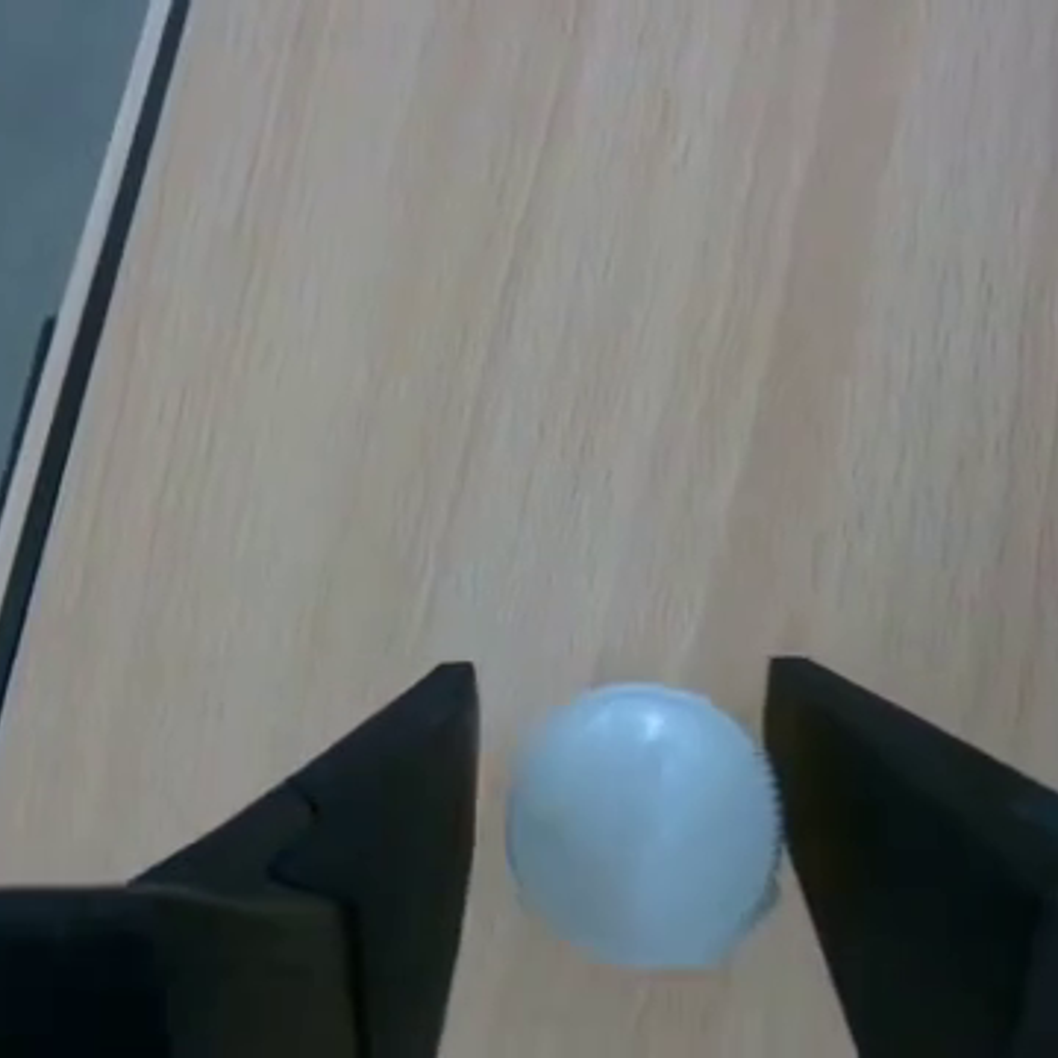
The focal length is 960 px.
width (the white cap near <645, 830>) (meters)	0.027
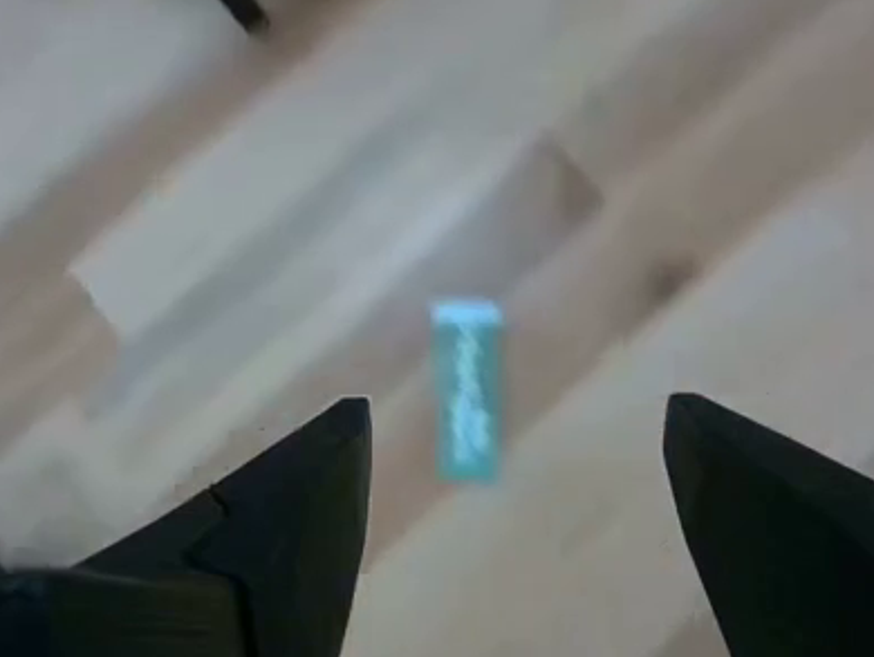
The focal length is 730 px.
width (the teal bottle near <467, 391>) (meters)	0.024
